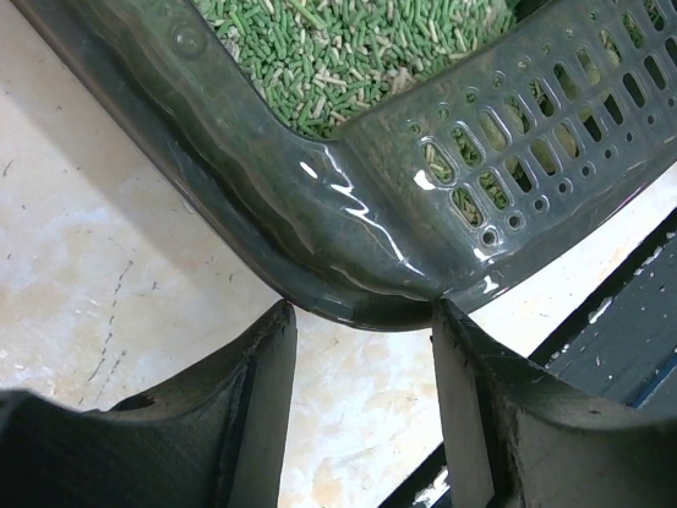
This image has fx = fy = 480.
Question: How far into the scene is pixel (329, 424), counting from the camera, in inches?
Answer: Estimated at 8.5 in.

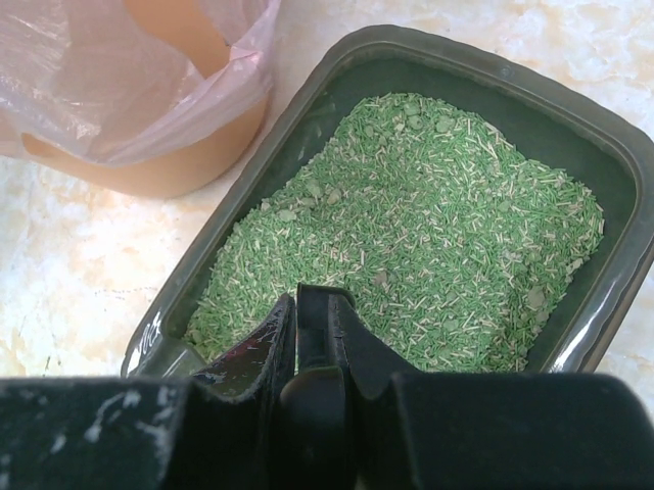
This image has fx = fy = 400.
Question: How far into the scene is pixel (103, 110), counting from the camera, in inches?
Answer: Estimated at 9.5 in.

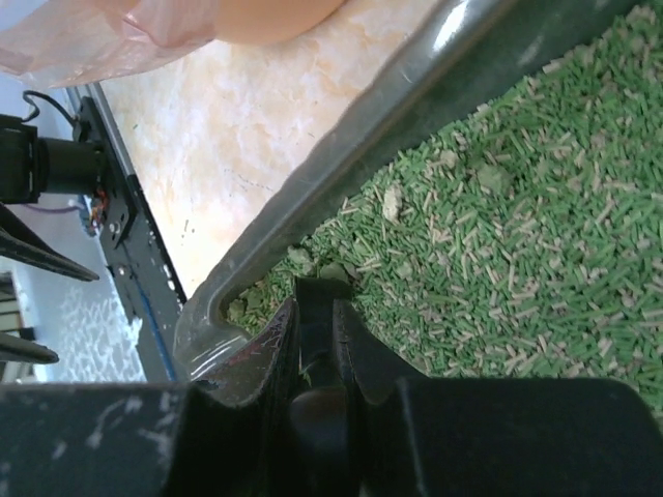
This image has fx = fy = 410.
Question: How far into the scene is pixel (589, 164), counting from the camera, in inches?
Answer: Estimated at 5.7 in.

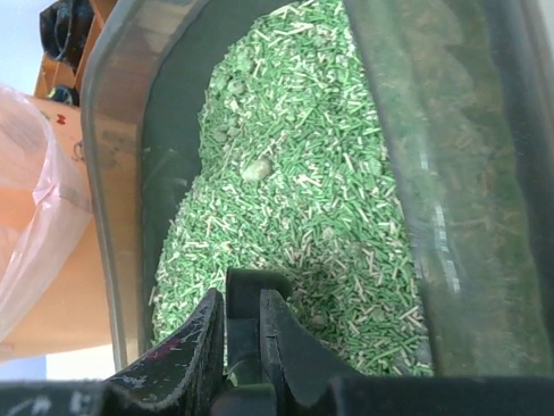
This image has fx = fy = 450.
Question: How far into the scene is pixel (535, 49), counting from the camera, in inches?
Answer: Estimated at 5.2 in.

